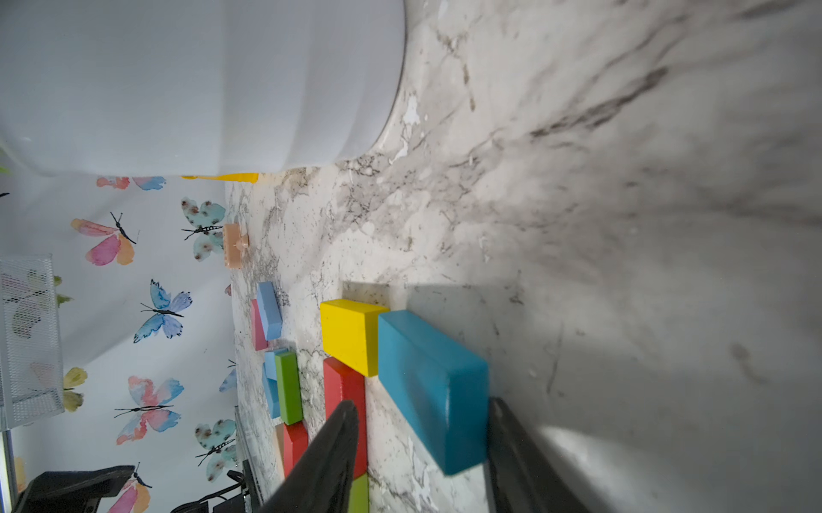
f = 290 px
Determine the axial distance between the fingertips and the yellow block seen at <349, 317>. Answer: 5.9 cm.
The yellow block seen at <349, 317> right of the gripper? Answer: No.
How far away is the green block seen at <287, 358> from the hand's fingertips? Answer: 23.1 cm.
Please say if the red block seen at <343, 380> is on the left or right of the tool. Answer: Left.
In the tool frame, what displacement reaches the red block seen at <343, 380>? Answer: 4.1 cm left; 4.6 cm down; 5.5 cm forward.
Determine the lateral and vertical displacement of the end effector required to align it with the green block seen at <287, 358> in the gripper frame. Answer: 12.6 cm left; 12.5 cm down.
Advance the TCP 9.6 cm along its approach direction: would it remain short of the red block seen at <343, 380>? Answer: No.
